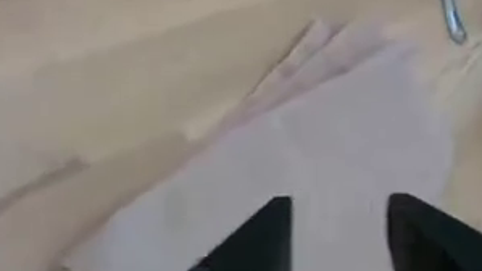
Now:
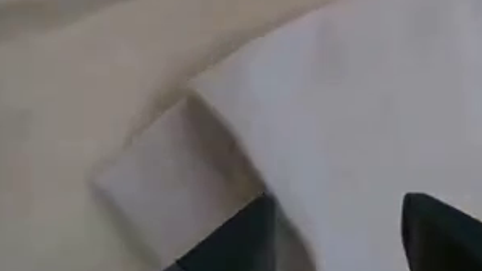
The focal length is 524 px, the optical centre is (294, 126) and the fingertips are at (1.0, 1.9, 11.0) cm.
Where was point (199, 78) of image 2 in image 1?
[71, 254]
